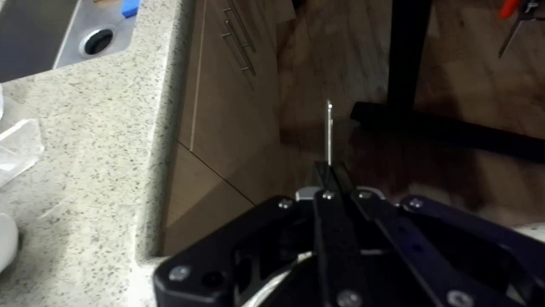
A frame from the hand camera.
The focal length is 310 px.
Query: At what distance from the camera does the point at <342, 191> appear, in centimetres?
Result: approximately 13.7 centimetres
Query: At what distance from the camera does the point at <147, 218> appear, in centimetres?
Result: approximately 36.1 centimetres
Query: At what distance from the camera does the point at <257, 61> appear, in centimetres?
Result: approximately 106.2 centimetres
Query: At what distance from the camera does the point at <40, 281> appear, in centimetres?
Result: approximately 35.8 centimetres
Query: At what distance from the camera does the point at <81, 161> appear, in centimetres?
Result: approximately 42.2 centimetres
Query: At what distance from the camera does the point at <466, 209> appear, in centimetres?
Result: approximately 105.1 centimetres
